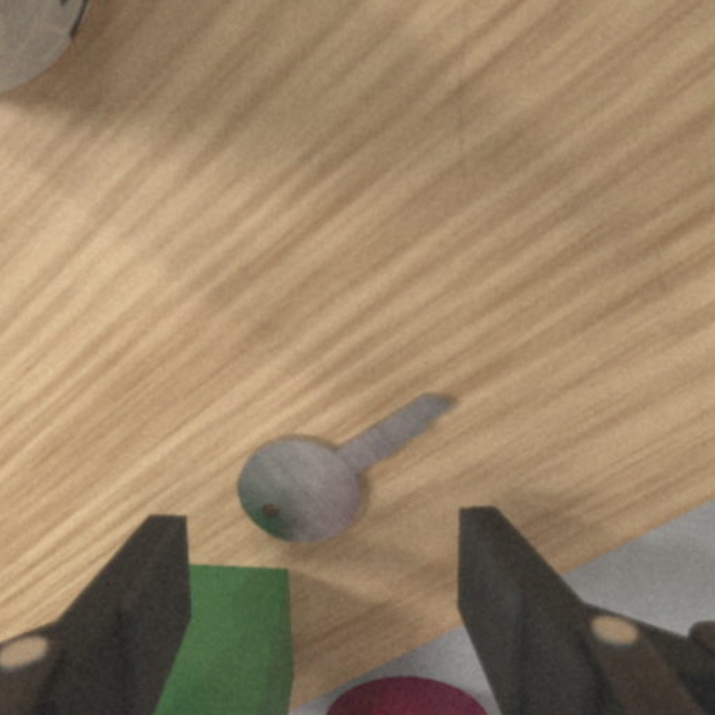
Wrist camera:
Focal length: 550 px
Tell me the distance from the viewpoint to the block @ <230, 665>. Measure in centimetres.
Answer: 11 cm
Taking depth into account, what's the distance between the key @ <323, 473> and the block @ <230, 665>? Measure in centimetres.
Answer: 4 cm
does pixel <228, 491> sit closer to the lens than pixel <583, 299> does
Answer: No
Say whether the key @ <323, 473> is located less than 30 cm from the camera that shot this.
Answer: Yes
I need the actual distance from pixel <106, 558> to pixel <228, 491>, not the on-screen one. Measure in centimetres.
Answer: 4 cm
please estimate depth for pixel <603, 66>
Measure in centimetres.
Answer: 9 cm
